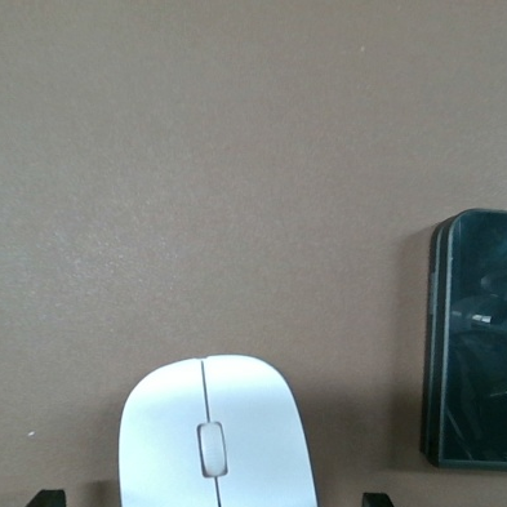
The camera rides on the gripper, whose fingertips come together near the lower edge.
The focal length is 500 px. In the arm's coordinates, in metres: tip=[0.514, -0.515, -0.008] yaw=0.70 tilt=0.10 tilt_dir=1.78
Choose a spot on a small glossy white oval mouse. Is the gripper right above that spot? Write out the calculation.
Small glossy white oval mouse: pixel (221, 497)
Going straight down, the gripper lands at: (215, 504)
Error right in the picture ≈ 0.003 m
Error up in the picture ≈ 0.008 m
Picture right, in the arm's axes = (cos(yaw), sin(yaw)) = (cos(0.70), sin(0.70)) = (0.765, 0.644)
Picture up, in the arm's axes = (-sin(yaw), cos(yaw)) = (-0.644, 0.765)
Move = error right × picture right + error up × picture up = 0.003 × (0.765, 0.644) + 0.008 × (-0.644, 0.765) = (-0.003, 0.008) m
Target = tip + move = (0.514, -0.515) + (-0.003, 0.008) = (0.511, -0.507) m
Length of the move = √((-0.003)² + 0.008²) = 0.009 m
Lined up (within 0.02 m)? 0.009 < 0.02, so yes
